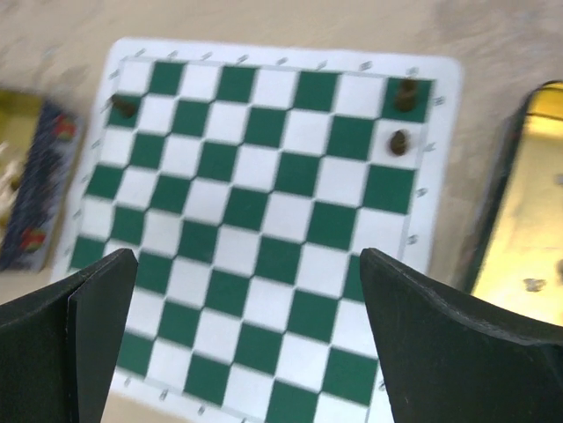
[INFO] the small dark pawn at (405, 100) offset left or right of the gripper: Right by 119mm
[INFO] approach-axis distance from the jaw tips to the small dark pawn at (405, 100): 168mm
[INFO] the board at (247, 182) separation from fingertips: 190mm
